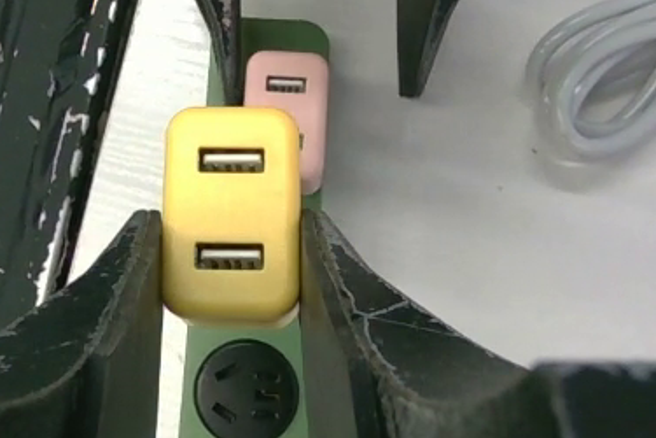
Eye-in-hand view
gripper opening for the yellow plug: 0.025 m.
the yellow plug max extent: 0.039 m.
